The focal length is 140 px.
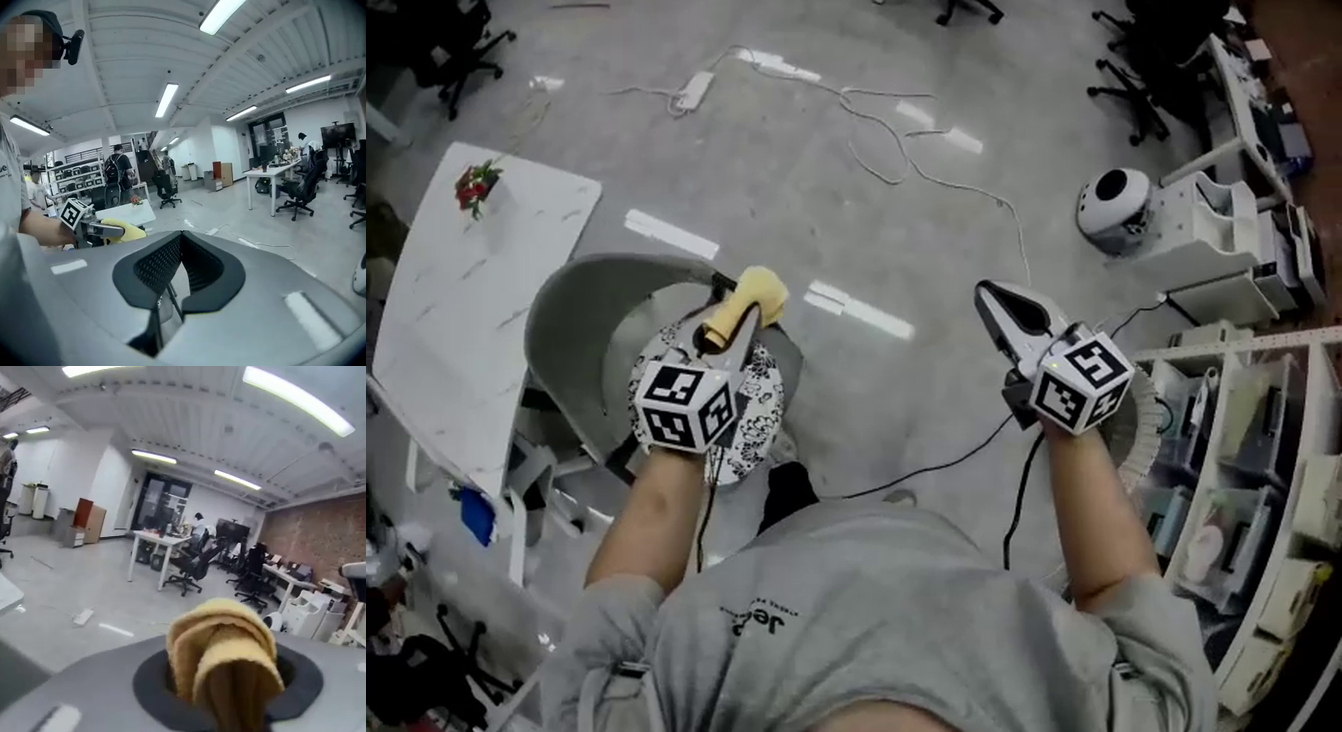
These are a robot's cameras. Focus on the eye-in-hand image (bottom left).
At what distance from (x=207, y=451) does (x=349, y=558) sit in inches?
142.80

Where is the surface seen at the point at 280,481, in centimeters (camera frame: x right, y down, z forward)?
(236.3, -178.5, 291.0)

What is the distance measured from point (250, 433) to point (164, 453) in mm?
2306

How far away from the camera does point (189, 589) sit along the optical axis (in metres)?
2.503

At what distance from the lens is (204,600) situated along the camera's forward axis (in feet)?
7.165

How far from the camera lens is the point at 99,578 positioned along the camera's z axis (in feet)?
6.634

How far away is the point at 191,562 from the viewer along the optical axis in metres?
2.245

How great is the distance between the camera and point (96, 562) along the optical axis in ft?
8.252

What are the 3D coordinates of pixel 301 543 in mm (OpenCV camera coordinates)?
(2570, -156, 2481)

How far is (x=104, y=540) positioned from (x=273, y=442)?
4638mm

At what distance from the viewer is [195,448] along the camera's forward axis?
312.6 centimetres

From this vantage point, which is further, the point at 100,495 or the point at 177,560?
the point at 100,495

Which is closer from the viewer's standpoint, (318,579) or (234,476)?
(318,579)

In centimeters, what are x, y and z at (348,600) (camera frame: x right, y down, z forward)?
(207.5, 67.4, 101.6)

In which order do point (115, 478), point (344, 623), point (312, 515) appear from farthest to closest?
point (115, 478), point (312, 515), point (344, 623)

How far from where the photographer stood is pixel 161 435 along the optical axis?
2944 millimetres

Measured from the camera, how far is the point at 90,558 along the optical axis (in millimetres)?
2583

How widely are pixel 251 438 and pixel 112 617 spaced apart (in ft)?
10.747

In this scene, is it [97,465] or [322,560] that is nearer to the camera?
[322,560]

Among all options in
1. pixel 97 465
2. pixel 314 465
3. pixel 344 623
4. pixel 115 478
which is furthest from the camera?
pixel 115 478

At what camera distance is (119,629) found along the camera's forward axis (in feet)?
4.017

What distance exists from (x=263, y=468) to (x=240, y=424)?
1359 millimetres

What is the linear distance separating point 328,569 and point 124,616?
3.016m
